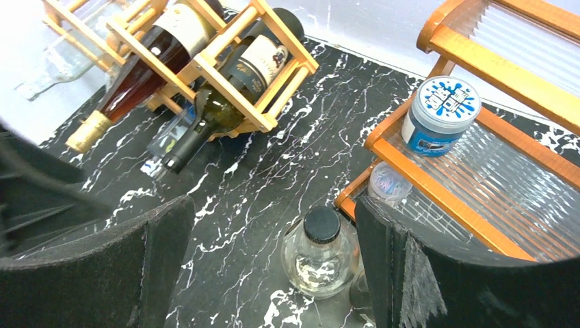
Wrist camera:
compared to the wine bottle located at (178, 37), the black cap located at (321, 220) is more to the right in this shot.
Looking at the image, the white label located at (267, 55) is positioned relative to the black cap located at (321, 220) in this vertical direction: up.
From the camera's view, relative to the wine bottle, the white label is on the right.
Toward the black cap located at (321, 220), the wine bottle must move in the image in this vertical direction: down.
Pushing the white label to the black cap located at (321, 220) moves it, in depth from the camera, closer
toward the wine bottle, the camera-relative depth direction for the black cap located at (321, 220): farther
